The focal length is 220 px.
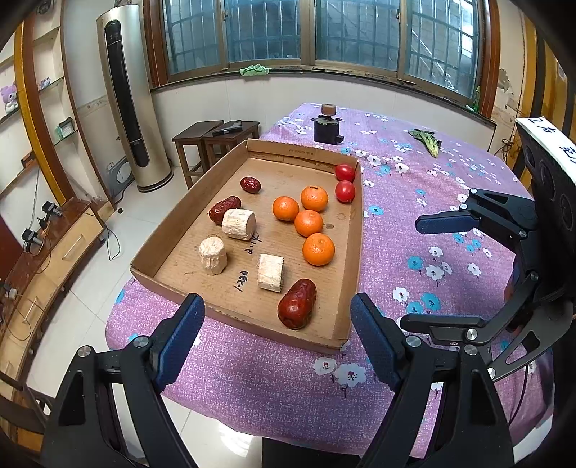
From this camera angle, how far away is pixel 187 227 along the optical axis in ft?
0.87

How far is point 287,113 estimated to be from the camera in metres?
1.39

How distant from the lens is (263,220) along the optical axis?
0.905ft

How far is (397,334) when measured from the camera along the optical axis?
74 millimetres

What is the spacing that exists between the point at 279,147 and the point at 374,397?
0.38 m

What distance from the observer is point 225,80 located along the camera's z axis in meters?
1.31

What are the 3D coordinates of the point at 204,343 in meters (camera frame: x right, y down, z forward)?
(-0.064, 0.095, 0.172)

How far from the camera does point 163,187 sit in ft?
5.79

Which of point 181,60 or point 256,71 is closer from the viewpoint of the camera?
point 256,71

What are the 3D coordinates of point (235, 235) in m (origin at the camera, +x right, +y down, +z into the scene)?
(-0.044, 0.000, 0.238)

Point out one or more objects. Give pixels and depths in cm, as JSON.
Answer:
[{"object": "large dark red jujube", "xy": [297, 303], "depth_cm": 17.2}, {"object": "shallow brown cardboard tray", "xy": [355, 252], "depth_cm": 21.8}, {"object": "brown cap", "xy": [328, 109], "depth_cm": 42.1}, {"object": "green leafy scrap", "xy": [427, 141], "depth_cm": 48.5}]

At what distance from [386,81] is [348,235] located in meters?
1.37

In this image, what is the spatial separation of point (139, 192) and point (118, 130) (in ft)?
2.05

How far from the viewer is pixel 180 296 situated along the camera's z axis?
0.568 feet

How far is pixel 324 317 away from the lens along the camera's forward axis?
193 millimetres

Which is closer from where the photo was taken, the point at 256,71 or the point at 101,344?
the point at 101,344

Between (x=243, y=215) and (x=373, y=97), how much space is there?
1405 millimetres

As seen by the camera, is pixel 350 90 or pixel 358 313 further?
pixel 350 90
